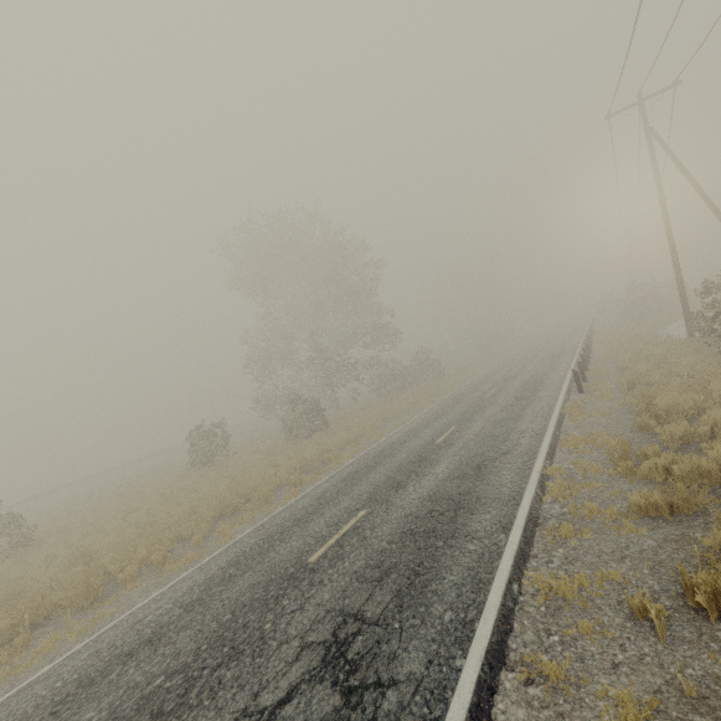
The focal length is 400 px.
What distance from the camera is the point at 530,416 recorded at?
14.2 metres

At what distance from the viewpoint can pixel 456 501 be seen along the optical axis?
8578 mm

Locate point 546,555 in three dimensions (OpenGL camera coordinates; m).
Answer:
(2.87, -3.02, -6.15)

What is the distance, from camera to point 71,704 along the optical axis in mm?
5297

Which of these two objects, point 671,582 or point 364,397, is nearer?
point 671,582

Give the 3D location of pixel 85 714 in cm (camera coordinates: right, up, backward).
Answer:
(-367, -471, -500)

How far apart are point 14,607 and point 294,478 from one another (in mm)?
8250

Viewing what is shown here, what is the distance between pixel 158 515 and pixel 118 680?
34.4 ft

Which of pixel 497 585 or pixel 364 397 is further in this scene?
pixel 364 397

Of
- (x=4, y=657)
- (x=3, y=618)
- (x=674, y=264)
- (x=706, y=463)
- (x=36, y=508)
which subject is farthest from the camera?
(x=36, y=508)

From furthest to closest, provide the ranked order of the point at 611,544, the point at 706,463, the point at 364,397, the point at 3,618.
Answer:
the point at 364,397 → the point at 3,618 → the point at 706,463 → the point at 611,544

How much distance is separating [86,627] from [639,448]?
39.7 ft

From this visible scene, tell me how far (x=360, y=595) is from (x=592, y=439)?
25.3ft

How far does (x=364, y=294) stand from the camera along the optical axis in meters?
31.4

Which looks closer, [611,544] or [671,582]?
[671,582]

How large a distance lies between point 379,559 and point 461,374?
2941 cm

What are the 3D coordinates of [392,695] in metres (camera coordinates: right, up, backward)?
(0.34, -3.56, -4.11)

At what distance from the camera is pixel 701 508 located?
6.15 m

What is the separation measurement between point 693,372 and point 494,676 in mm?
14293

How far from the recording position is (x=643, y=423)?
10.2m
